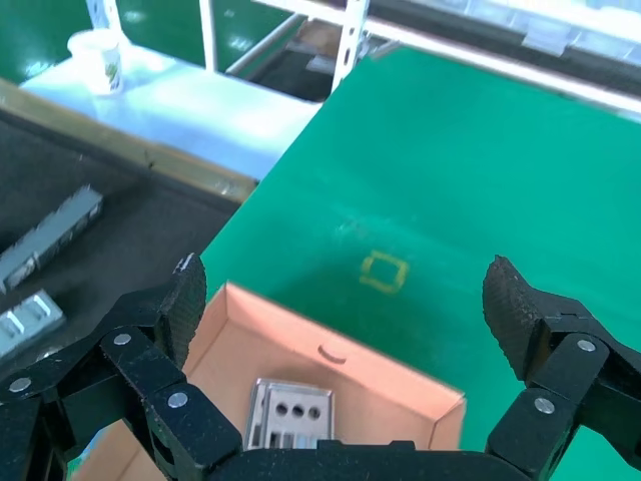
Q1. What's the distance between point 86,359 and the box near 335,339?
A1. 19.9cm.

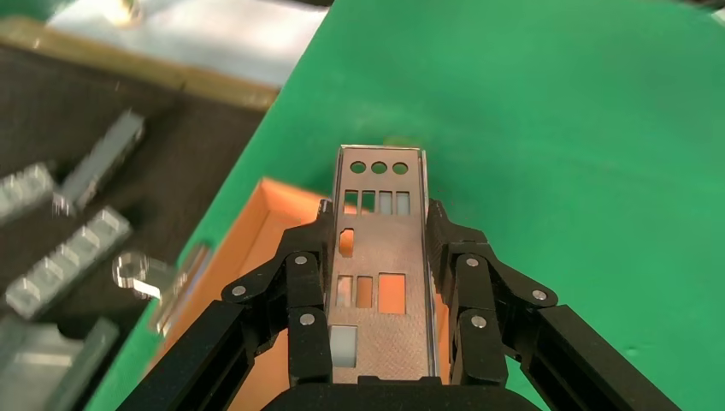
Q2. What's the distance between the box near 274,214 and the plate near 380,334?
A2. 21.5cm.

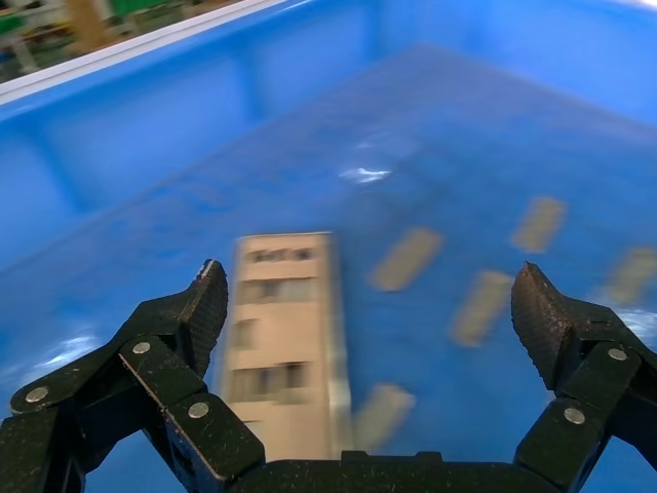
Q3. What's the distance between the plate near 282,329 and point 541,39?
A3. 28.6cm.

